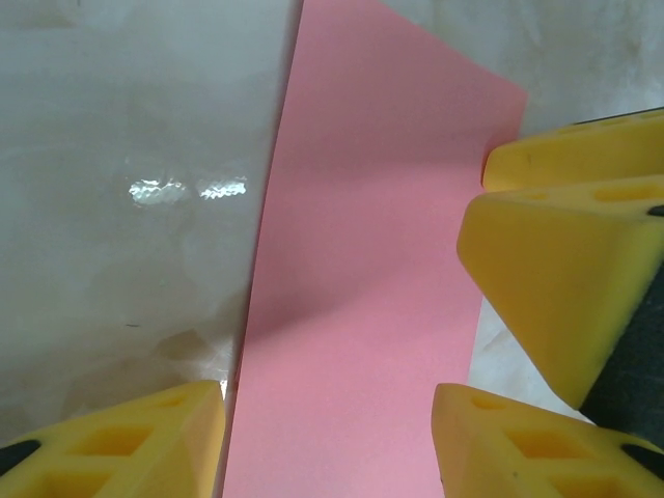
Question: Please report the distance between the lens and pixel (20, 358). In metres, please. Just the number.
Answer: 0.077

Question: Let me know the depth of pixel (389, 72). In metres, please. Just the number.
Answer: 0.112

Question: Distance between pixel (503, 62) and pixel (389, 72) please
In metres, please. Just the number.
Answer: 0.054

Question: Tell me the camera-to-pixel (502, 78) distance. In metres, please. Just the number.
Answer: 0.140

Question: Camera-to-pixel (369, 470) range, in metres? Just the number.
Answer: 0.140

